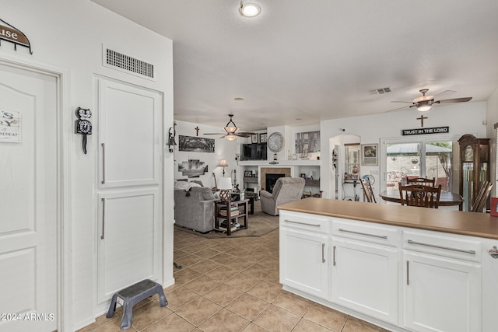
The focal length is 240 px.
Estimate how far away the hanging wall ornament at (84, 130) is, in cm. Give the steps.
Opposite edges: (84, 108), (84, 154)
Real size ≈ 37.6 cm
Size in the image = 154 - 108 = 46 px
Depth = focal length × real size / size in the image = 240 × 37.6 / 46 = 196.2 cm
